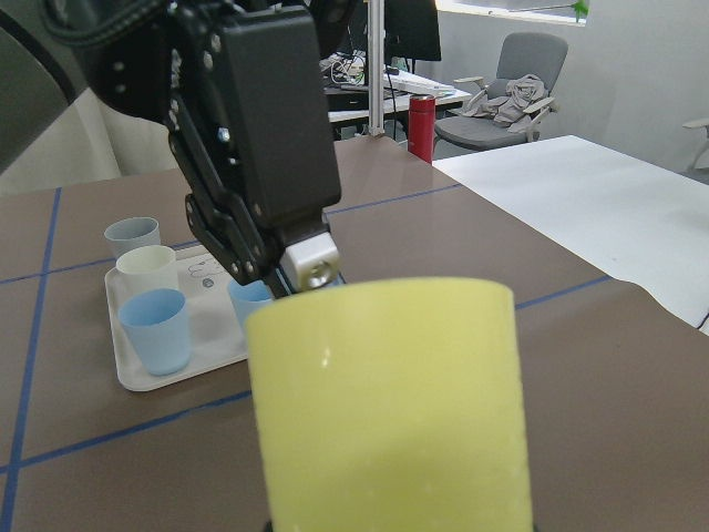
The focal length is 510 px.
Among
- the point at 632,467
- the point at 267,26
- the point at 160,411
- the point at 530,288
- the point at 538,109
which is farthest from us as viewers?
the point at 538,109

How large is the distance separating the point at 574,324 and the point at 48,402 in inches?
25.79

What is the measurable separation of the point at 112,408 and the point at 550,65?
2743 millimetres

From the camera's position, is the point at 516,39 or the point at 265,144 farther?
the point at 516,39

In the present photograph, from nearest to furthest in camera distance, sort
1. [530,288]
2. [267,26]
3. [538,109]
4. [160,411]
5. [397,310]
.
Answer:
[397,310] < [267,26] < [160,411] < [530,288] < [538,109]

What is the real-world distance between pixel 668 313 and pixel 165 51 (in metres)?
0.722

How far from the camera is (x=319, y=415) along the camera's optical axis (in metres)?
0.117

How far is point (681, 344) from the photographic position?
2.107 ft

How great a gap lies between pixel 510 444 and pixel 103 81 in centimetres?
19.5

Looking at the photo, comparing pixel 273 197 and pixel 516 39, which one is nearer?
pixel 273 197

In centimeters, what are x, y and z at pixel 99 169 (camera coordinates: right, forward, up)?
(-82.1, 163.7, 30.5)

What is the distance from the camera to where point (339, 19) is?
221 millimetres

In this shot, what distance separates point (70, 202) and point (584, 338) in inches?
39.61

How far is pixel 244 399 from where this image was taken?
1.913 ft

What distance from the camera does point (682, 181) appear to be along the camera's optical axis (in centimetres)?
132.9

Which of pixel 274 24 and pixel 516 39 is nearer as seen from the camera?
pixel 274 24

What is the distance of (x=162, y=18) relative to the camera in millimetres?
187

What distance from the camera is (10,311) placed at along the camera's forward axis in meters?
0.742

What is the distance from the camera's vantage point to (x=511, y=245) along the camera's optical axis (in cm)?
86.5

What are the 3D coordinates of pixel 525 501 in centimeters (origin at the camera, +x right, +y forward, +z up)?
(4.2, 12.7, -5.9)

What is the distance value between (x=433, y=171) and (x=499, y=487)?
1086 mm

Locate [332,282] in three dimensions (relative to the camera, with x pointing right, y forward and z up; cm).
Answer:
(-0.9, 20.5, -0.7)

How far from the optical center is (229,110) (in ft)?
0.565
